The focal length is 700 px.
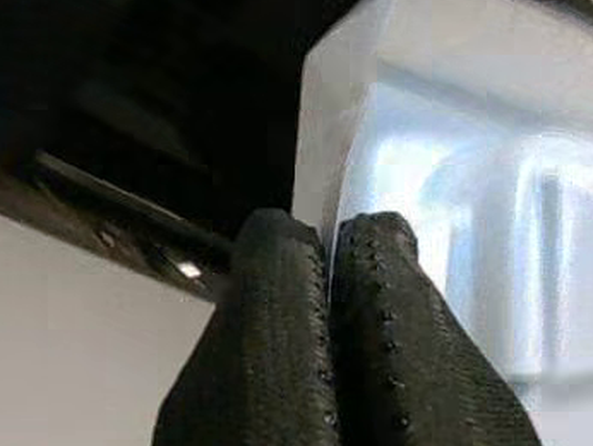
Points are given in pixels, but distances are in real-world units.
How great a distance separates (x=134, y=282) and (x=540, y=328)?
2.637ft

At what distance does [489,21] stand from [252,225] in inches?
2.70

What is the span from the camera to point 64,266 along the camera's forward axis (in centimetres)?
82.5

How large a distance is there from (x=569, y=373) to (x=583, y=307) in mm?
13

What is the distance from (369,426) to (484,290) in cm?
5.9

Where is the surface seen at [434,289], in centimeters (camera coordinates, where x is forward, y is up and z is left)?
(7.5, -0.7, -1.5)

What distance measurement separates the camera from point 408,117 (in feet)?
0.40

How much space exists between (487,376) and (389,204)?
0.05 metres

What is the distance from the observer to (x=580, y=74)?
0.14 m

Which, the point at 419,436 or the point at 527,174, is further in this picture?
the point at 527,174

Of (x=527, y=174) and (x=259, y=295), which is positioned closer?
(x=259, y=295)

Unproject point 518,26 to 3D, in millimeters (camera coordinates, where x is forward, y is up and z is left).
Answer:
(131, 37, -42)

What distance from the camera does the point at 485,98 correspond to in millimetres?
127

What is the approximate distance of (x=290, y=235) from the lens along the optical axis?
0.271 ft

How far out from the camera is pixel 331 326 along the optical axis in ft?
0.26

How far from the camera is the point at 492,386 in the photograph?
0.211 feet

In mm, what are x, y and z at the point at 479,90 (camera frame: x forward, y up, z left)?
(126, 24, -33)

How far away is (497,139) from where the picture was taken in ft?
0.42

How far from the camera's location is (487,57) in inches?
5.01

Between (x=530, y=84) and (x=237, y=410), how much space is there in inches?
3.81

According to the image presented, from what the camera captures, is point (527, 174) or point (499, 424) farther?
point (527, 174)
